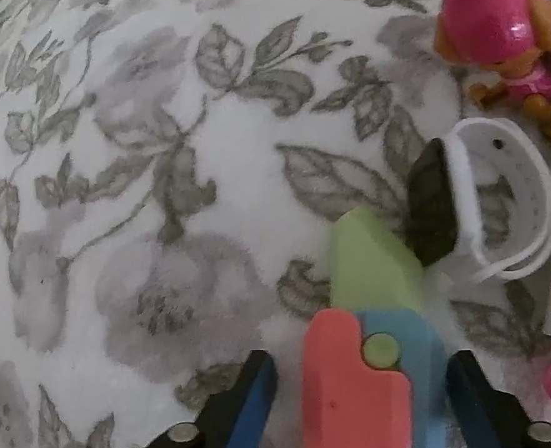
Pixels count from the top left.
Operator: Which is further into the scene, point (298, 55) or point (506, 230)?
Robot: Point (298, 55) is deeper.
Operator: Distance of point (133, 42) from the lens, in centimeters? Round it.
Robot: I'd estimate 20 cm.
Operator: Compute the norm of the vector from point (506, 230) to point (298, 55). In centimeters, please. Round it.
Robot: ~11 cm
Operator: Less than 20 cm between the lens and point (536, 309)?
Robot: yes
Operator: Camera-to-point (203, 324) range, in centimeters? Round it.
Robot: The camera is 13 cm from point (203, 324).
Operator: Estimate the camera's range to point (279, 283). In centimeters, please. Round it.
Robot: Looks like 13 cm.
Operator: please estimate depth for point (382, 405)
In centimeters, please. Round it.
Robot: Point (382, 405) sits about 9 cm away.
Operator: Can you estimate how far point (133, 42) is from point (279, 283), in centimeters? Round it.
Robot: Roughly 17 cm.
